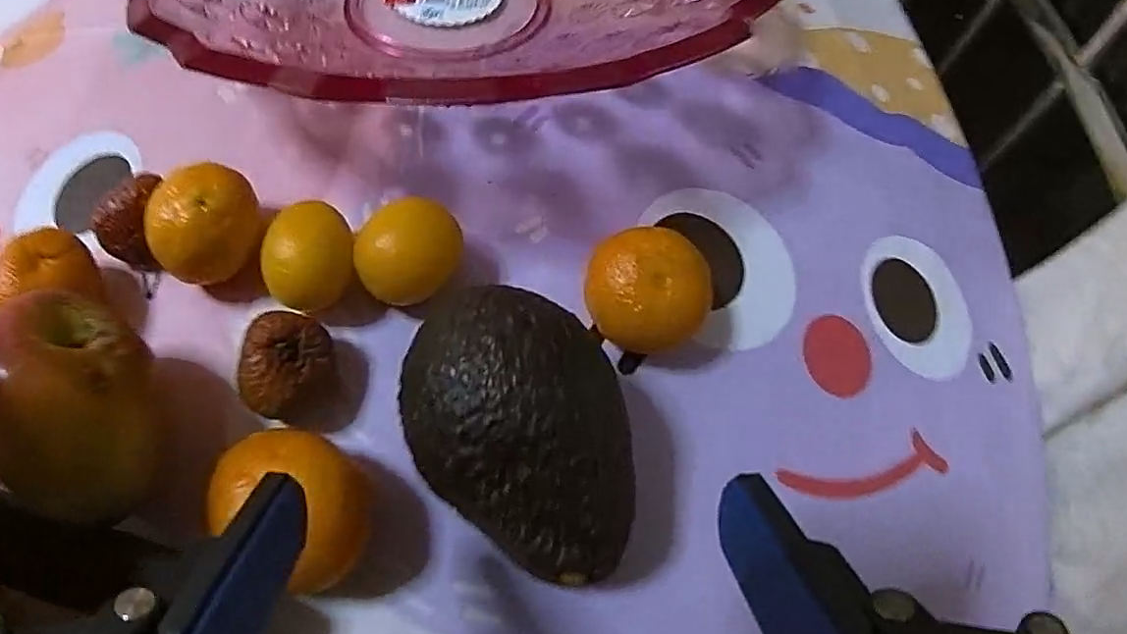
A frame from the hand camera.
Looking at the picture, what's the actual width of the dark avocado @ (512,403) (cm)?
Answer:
I'd put it at 7.2 cm.
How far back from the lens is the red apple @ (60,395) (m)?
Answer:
The red apple @ (60,395) sits about 0.116 m away.
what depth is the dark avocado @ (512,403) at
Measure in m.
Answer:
I'd say 0.137 m.
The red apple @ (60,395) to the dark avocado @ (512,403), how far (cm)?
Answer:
Looks like 11.3 cm.
